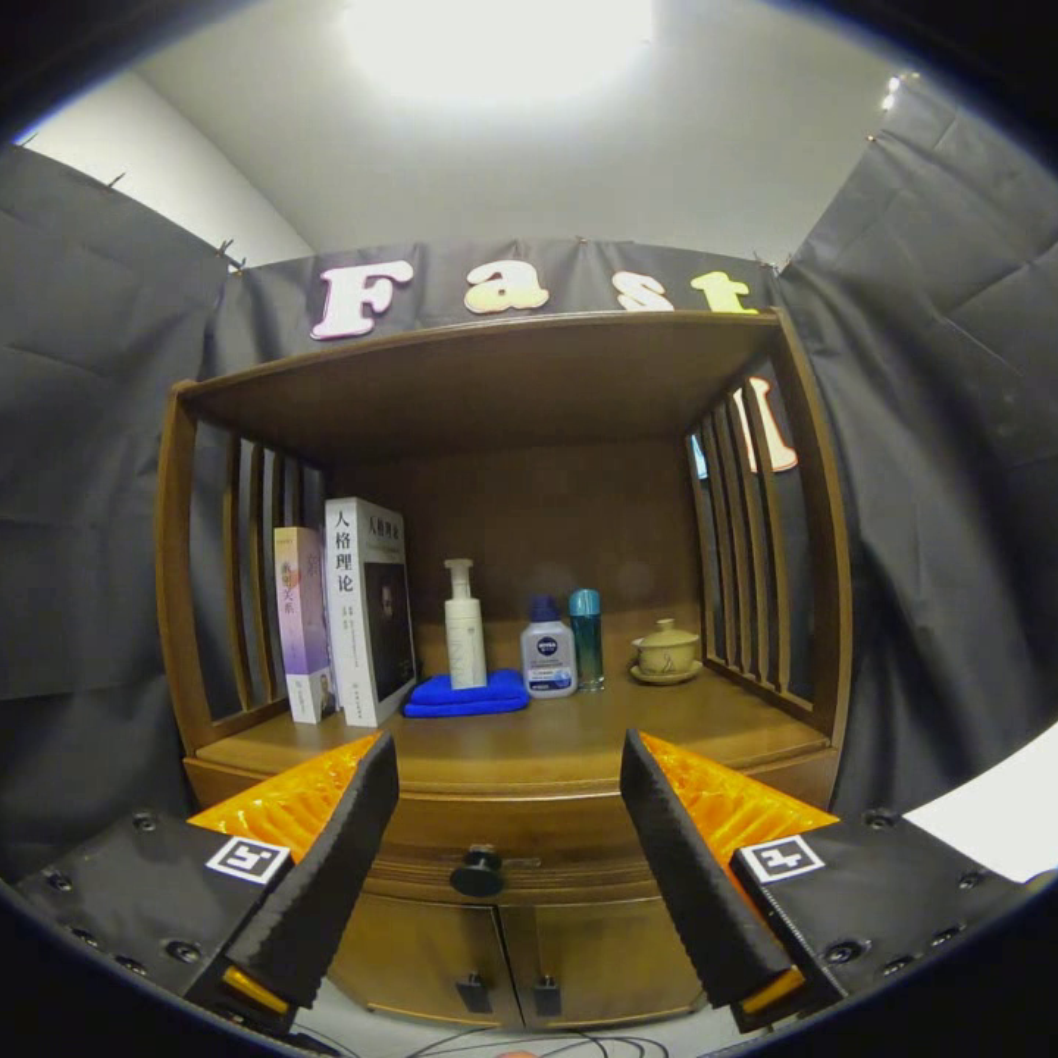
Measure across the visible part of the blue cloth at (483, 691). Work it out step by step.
Real size ≈ 12.7 cm
Opposite edges: (409, 699), (525, 688)
Size in the image = √((525 - 409)² + (699 - 688)²) = 117 px
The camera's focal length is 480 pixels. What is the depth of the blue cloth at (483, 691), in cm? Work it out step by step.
Depth = focal length × real size / size in the image = 480 × 12.7 / 117 = 52.1 cm
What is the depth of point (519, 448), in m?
0.68
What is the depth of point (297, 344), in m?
1.19
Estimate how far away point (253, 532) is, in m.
0.49
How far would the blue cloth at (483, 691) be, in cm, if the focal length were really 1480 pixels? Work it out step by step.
Depth = focal length × real size / size in the image = 1480 × 12.7 / 117 = 160.6 cm
